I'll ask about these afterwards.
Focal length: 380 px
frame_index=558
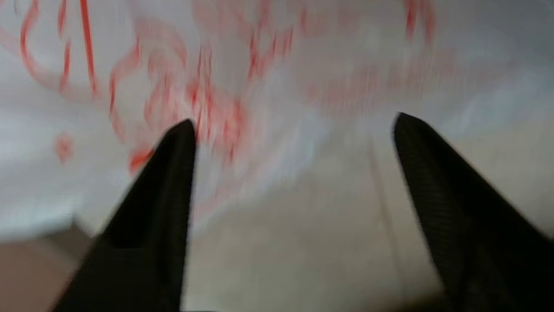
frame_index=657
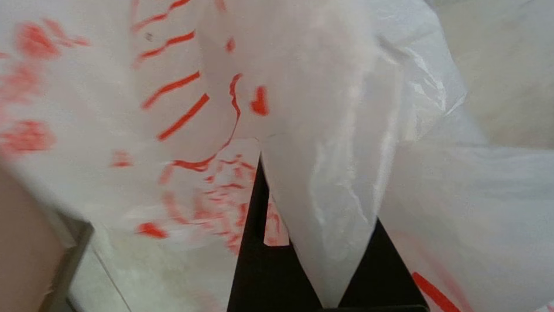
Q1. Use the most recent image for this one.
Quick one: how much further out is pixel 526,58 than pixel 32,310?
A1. 8.0 cm.

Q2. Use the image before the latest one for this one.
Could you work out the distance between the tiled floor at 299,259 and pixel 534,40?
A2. 30.8 cm.

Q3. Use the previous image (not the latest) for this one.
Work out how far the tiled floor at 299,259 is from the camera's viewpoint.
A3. 44.6 cm.

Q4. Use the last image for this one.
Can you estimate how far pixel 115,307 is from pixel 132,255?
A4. 9.9 cm.

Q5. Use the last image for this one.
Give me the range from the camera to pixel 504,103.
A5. 48.5 cm.

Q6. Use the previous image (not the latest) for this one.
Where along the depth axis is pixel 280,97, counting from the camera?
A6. 29.5 cm.

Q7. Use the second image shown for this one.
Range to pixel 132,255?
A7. 50.8 cm.

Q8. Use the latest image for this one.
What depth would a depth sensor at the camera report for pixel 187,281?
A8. 54.3 cm.

